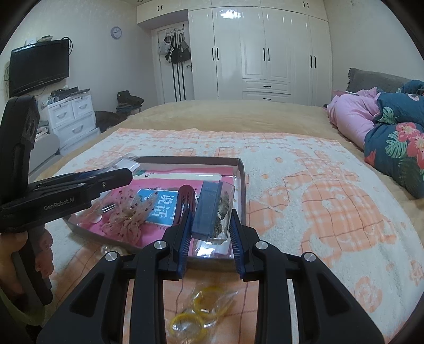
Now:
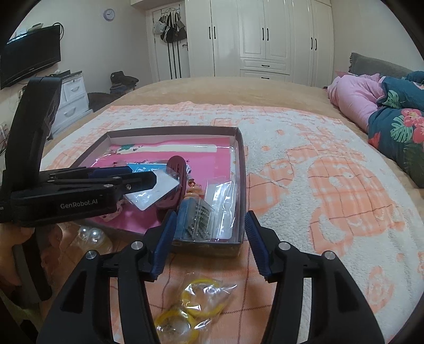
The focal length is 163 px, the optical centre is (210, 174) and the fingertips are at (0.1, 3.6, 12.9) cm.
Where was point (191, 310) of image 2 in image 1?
[200, 312]
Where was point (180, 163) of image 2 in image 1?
[190, 191]
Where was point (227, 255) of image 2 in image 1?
[231, 269]
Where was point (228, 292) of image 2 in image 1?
[230, 297]
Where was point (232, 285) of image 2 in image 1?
[233, 292]
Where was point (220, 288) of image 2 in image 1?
[224, 294]
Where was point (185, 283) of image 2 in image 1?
[195, 291]
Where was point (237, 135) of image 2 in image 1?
[240, 165]
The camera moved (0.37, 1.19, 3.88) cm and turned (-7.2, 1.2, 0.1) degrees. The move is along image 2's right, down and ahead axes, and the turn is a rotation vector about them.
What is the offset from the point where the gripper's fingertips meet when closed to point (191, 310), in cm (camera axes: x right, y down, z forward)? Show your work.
In image 1: (200, 312)
Lens distortion: too large to triangulate
Depth by eye ≈ 9.6 cm
Right of the camera ≈ -1.5 cm
Down from the camera ≈ 10.9 cm
Offset = (right, down, depth) - fingertips = (-1.5, 10.9, 9.6) - (0.1, 3.6, 12.9) = (-1.6, 7.3, -3.3) cm
If I closed now, would that point be between the fingertips? no
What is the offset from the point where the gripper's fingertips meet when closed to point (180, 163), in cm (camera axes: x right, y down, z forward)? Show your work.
In image 1: (190, 191)
Lens distortion: small
Without the rotation = (190, 191) rotated by (7.2, -1.2, -0.1) degrees = (187, 171)
Parallax in y = 171 - 163 = 8 px, too small to triangulate
Depth by eye ≈ 24.5 cm
Right of the camera = (x - centre x) · depth / focal length = (180 - 210) · 24.5 / 163 = -4.5 cm
Down from the camera = (y - centre y) · depth / focal length = (163 - 174) · 24.5 / 163 = -1.7 cm
Offset = (right, down, depth) - fingertips = (-4.5, -1.7, 24.5) - (0.1, 3.6, 12.9) = (-4.6, -5.3, 11.6) cm
If I closed now, would that point be between the fingertips? no
